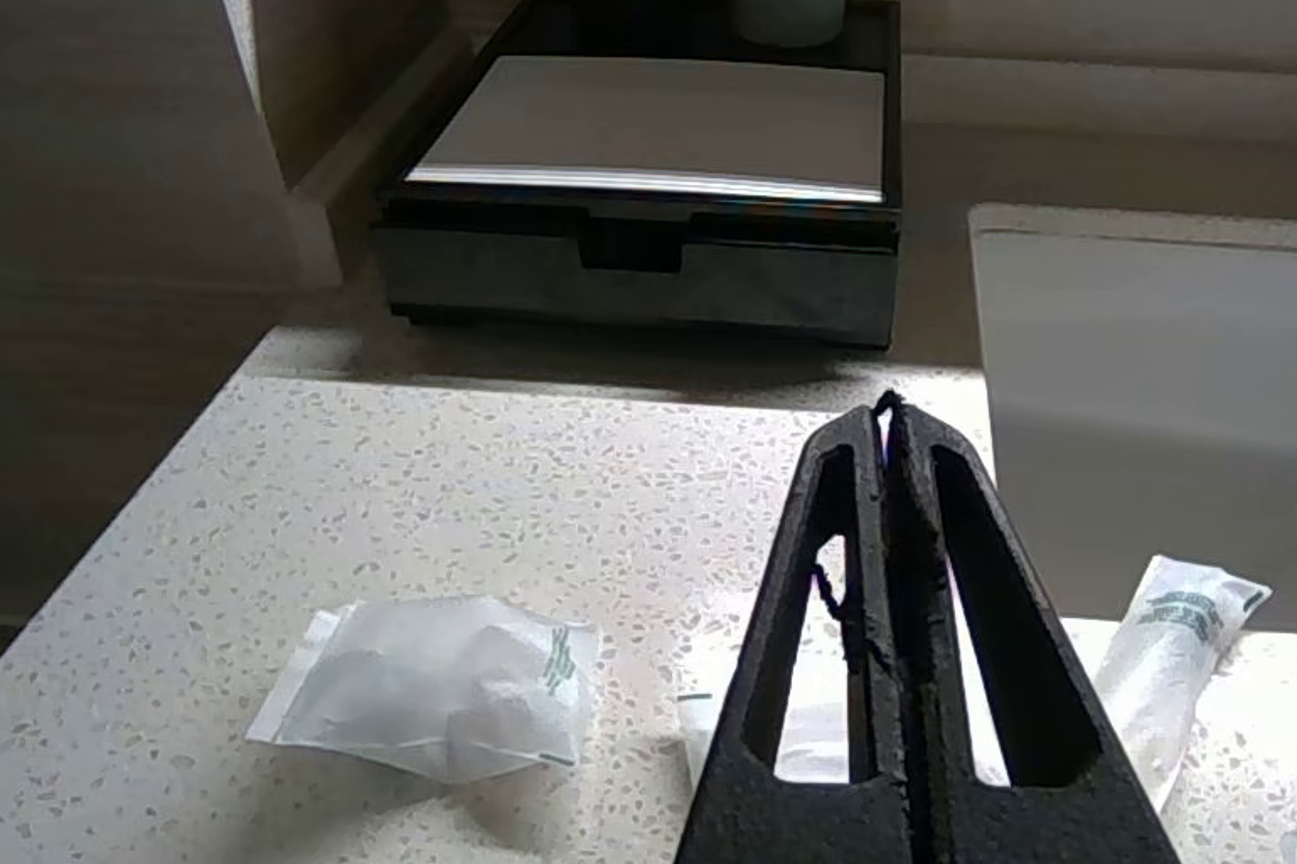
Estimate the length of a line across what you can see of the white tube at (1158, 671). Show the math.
Physical size: about 3.1 cm
Opposite edges: (1108, 647), (1202, 693)
Size in pixels = sqrt((1202 - 1108)^2 + (693 - 647)^2) = 105 px
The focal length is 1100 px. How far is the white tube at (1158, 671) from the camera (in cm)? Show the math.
Depth = focal length * physical size / size in pixels = 1100 * 3.1 / 105 = 32.5 cm
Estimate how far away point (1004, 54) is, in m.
0.67
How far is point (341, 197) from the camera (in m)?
0.51
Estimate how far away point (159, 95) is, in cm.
46.3
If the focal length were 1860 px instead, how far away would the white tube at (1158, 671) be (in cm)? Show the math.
Depth = focal length * physical size / size in pixels = 1860 * 3.1 / 105 = 54.9 cm
